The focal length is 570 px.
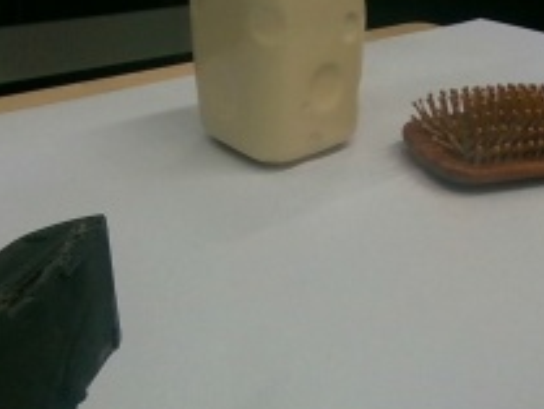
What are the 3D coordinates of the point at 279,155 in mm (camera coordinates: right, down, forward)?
(6, -29, 334)

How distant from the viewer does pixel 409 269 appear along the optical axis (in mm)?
253

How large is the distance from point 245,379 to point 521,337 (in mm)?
109

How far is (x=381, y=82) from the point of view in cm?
49.0

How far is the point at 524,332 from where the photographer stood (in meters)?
0.215

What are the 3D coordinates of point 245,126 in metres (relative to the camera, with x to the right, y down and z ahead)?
(-0.014, -0.045, 0.334)

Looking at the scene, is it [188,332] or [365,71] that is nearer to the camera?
[188,332]

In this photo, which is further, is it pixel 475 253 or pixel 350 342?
pixel 475 253

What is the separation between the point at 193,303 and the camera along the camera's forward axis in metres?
0.238

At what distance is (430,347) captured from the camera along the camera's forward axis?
21.0cm

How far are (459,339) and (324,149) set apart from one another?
0.168 m

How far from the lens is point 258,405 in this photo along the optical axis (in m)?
0.191

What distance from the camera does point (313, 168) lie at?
344 millimetres

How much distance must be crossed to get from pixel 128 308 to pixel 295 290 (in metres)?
0.068

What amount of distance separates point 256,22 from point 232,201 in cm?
9.4

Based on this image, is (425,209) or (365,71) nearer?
(425,209)

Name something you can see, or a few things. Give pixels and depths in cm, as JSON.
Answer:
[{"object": "cup", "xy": [277, 50], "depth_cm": 30.2}]

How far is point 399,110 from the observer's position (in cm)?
42.7
